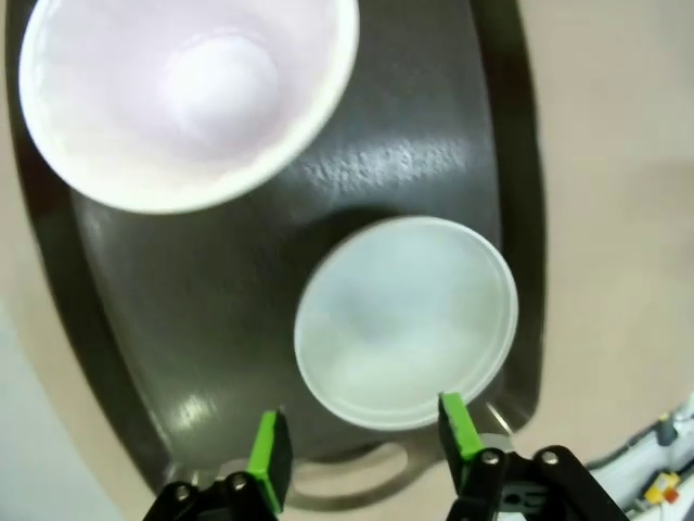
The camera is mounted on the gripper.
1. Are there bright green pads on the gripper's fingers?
Yes, bright green ones.
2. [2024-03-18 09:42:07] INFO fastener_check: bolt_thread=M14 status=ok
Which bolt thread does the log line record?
The log line records a bolt thread of M14.
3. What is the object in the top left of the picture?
It is a white bowl with a faint pinkish tint inside.
4. Check if the tray at pixel (x=218, y=327) is closer to camera than the cup at pixel (x=185, y=91). Answer in JSON.
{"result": false}
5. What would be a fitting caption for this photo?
Two pale bowls rest on a dark tray as a gripper with green-padded fingers reaches in.
6. Report the depth value at the surface at (x=334, y=119). I need it in meters. A rough figure will do. Answer in JSON.
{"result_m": 0.20}
